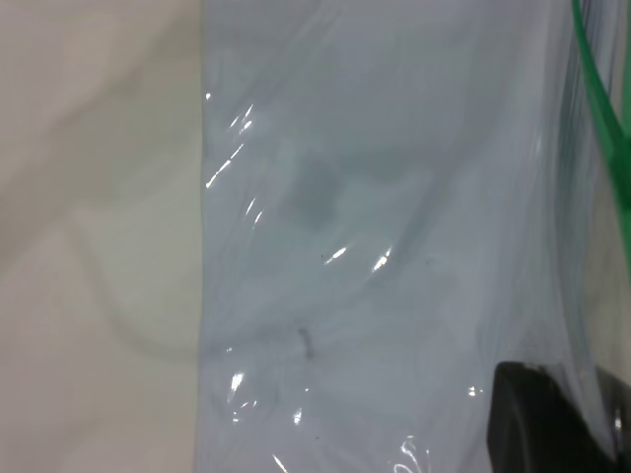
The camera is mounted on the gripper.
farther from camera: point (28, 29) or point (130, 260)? It's point (28, 29).
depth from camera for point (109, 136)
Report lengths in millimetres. I'd say 333 mm.
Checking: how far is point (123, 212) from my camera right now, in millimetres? It's roughly 313 mm from the lens.
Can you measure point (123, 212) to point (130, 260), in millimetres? Approximately 28 mm.
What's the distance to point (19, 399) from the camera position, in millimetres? Somewhere near 315 mm.
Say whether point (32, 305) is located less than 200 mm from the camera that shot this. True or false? false
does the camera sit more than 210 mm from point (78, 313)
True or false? true
